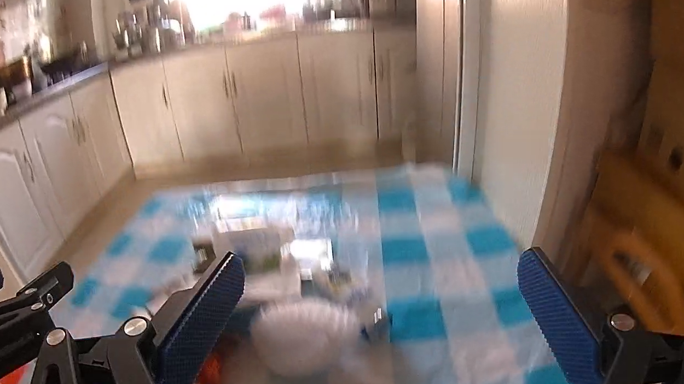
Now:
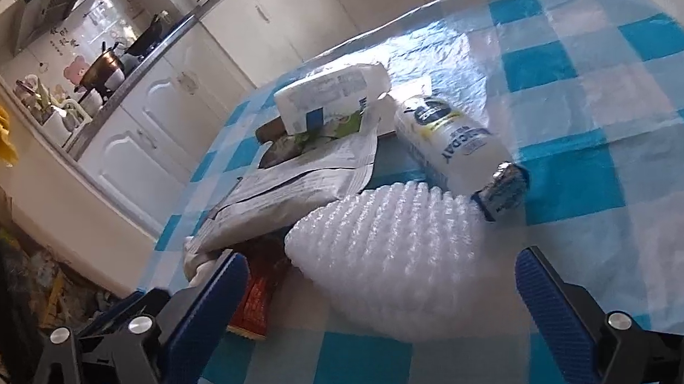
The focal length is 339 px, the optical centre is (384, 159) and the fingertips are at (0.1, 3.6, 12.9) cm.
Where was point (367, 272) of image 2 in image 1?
[299, 351]
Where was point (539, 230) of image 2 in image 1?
[397, 346]
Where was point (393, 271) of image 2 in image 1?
[314, 353]
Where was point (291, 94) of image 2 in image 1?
[228, 232]
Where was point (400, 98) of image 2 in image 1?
[312, 256]
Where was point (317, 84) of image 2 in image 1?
[249, 233]
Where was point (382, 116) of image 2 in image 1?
[301, 268]
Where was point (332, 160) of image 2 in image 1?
[269, 287]
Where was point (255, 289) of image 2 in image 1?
[211, 357]
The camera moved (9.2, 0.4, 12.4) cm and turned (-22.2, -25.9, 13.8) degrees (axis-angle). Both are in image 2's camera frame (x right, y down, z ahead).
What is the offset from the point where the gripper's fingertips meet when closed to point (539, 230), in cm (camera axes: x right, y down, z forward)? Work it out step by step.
Match in image 1: (397, 346)
Lens distortion: too large to triangulate
Depth ≈ 15.6 cm
Right of the camera ≈ 7.9 cm
Down from the camera ≈ 3.6 cm
Offset = (right, down, depth) − fingertips = (7.9, 3.6, 15.6) − (0.1, 3.6, 12.9) = (7.8, 0.0, 2.7) cm
Would the fingertips close on that exact spot? no
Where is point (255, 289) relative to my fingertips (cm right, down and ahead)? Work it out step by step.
Match in image 1: (211, 357)
Lens distortion: too large to triangulate
Depth ≈ 19.2 cm
Right of the camera ≈ -8.2 cm
Down from the camera ≈ 8.3 cm
Offset = (right, down, depth) − fingertips = (-8.2, 8.3, 19.2) − (0.1, 3.6, 12.9) = (-8.3, 4.7, 6.3) cm
Would the fingertips close on that exact spot? no
